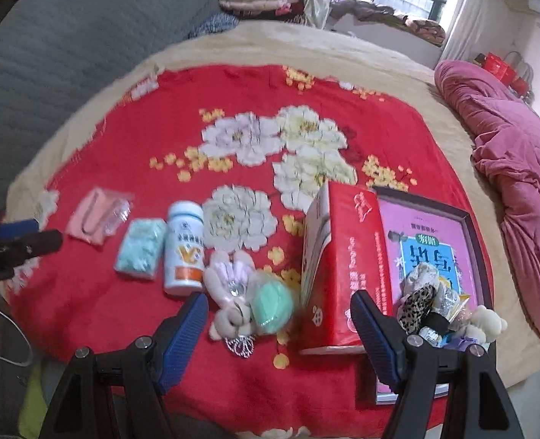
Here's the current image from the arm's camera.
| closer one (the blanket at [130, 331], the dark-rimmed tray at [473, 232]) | the blanket |
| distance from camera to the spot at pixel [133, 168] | 35.9 centimeters |
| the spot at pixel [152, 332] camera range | 21.3 centimeters |
